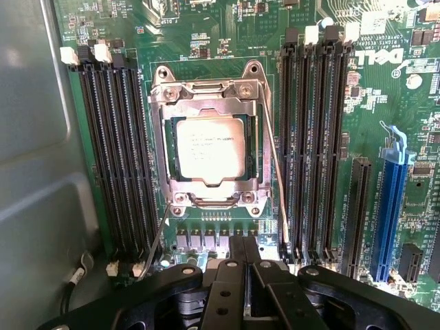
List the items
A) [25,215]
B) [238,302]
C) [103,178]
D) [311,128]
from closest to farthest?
[238,302], [25,215], [311,128], [103,178]

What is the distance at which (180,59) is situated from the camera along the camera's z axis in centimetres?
16.3

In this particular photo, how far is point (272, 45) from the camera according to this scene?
156 mm

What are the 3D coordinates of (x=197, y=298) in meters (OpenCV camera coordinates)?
(-0.008, 0.048, 0.099)

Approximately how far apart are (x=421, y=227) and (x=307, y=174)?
9.0 cm

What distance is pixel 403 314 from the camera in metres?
0.075

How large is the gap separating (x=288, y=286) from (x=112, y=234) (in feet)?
0.514

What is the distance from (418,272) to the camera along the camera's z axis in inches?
7.29

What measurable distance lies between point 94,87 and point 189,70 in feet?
0.205

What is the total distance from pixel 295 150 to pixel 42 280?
17.2cm

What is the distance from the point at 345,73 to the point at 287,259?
0.411 feet

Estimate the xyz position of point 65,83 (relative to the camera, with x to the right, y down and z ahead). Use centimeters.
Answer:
(-9.8, -5.3, 16.9)

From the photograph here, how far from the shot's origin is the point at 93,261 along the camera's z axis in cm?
19.9

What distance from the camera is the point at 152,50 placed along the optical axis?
16.3 cm

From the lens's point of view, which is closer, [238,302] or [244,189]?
[238,302]

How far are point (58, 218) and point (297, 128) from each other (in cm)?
16.0

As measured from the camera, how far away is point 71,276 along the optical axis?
0.183 m

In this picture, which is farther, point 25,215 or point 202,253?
point 202,253

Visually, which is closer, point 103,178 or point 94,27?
point 94,27

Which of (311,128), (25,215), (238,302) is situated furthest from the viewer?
(311,128)

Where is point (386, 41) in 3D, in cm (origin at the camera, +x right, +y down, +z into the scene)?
(9.4, -7.2, 15.0)

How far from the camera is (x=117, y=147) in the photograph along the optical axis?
0.183 m

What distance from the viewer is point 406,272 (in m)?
0.189
